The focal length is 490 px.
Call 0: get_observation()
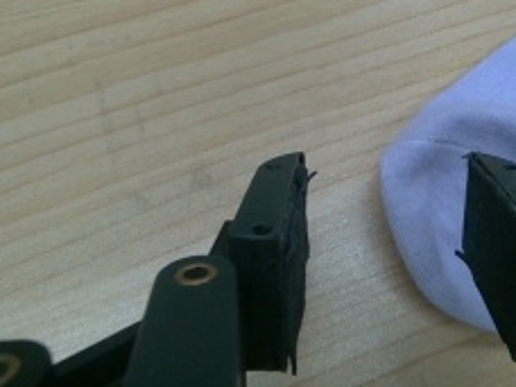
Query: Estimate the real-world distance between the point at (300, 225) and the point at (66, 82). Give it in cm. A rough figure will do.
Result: 10 cm
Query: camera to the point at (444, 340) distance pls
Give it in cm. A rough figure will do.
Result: 11 cm
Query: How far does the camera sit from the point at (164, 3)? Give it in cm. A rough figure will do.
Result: 16 cm
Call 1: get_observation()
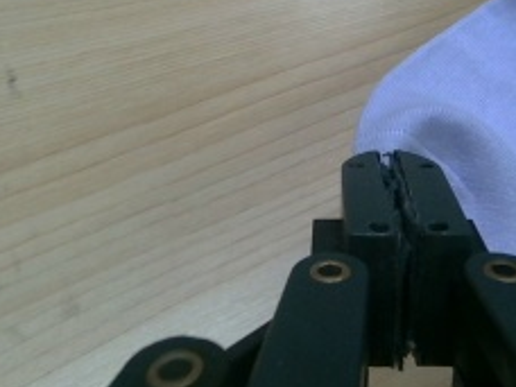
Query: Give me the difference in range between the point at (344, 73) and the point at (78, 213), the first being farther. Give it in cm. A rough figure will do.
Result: 3 cm
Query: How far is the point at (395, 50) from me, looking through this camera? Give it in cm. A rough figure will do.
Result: 22 cm
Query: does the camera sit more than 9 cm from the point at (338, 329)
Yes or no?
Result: No
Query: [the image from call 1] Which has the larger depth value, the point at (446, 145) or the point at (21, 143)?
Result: The point at (21, 143)
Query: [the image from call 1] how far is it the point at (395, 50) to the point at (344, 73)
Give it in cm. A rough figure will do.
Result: 3 cm
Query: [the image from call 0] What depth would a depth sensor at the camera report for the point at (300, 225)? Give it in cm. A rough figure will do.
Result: 9 cm
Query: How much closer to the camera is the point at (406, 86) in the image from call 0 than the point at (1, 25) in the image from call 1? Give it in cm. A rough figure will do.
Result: 9 cm
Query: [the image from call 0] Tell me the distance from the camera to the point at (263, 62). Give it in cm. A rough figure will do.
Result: 15 cm
